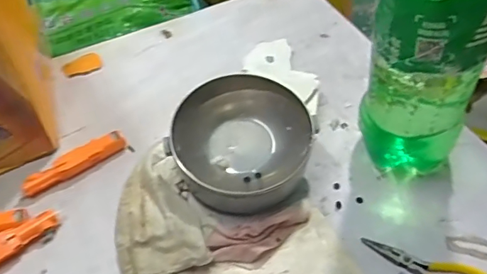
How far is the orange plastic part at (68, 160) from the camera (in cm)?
54.3
